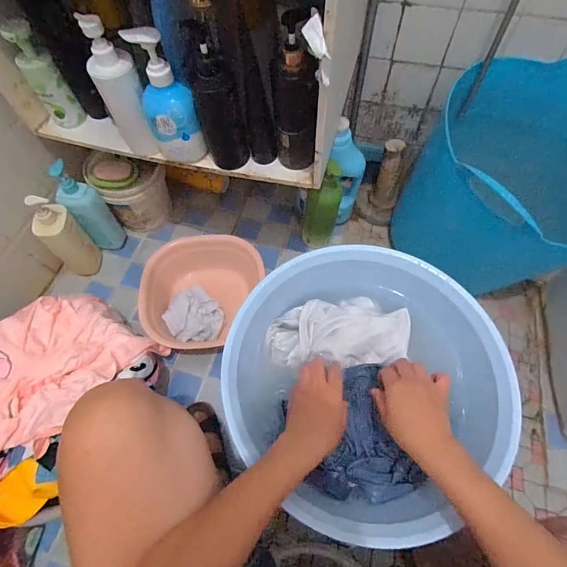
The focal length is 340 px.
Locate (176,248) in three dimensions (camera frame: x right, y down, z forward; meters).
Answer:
(-0.258, -0.085, 0.814)

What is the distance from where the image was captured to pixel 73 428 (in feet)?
1.06

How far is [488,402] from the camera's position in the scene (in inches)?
18.62

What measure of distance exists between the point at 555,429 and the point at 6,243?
125.1cm

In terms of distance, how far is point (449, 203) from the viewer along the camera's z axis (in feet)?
2.66

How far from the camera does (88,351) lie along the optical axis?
0.63 meters

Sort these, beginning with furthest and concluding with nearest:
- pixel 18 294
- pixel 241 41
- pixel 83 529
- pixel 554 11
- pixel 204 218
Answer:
pixel 204 218
pixel 18 294
pixel 554 11
pixel 241 41
pixel 83 529

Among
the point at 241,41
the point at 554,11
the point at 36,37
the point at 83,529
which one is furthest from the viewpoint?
the point at 554,11

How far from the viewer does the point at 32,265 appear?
797 millimetres

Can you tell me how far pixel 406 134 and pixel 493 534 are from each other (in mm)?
920

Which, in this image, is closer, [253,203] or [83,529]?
[83,529]

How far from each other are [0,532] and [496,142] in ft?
3.98

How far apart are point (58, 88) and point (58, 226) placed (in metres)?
0.27

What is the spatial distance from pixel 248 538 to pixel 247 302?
288 millimetres

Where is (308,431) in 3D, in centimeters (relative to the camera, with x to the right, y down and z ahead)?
(3.0, 17.9, 40.7)

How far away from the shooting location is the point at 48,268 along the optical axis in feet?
2.73

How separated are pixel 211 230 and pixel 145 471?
722mm

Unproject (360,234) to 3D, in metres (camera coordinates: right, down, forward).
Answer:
(0.217, -0.139, 0.949)

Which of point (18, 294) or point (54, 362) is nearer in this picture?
point (54, 362)

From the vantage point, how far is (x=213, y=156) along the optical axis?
2.002ft

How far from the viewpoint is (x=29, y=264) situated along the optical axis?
0.79 m

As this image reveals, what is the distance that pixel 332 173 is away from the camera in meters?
0.71

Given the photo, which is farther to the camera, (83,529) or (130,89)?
(130,89)
